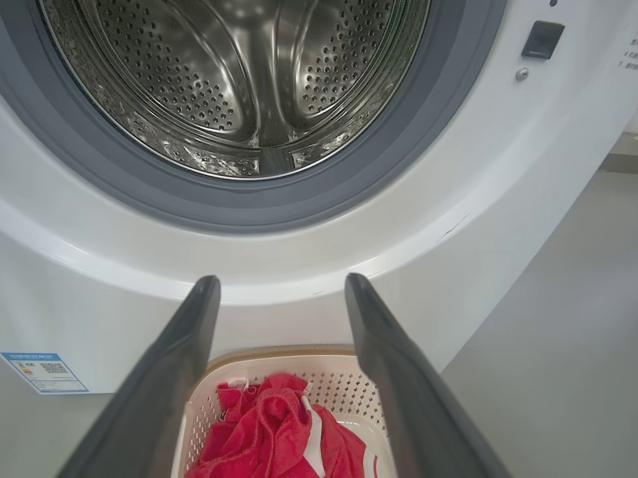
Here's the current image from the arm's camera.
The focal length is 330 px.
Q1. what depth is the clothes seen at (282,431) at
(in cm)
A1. 28.6

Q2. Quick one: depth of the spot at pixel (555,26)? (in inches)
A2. 8.3

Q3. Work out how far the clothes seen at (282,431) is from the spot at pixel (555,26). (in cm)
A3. 36.6

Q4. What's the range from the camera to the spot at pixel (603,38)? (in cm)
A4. 21.0

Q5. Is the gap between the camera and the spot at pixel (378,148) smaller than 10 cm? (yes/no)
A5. no

